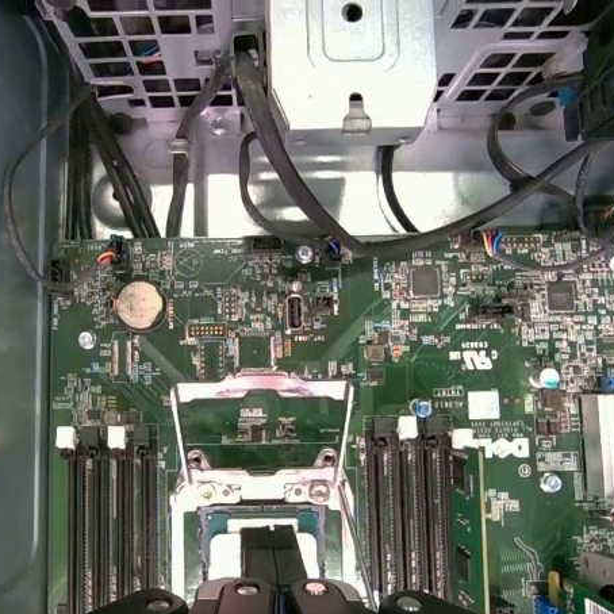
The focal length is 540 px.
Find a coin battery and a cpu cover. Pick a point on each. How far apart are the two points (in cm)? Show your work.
Coin battery: at (138, 304), depth ≈ 22.7 cm
Cpu cover: at (261, 390), depth ≈ 22.6 cm
Difference across the image ≈ 6.3 cm
Depth difference = 22.7 - 22.6 = 0.1 cm
Total distance = sqrt(difference across the image^2 + depth difference^2) = sqrt(6.3^2 + 0.1^2) = 6.3 cm
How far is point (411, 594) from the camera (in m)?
0.107
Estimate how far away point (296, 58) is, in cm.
15.6
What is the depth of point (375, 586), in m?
0.218
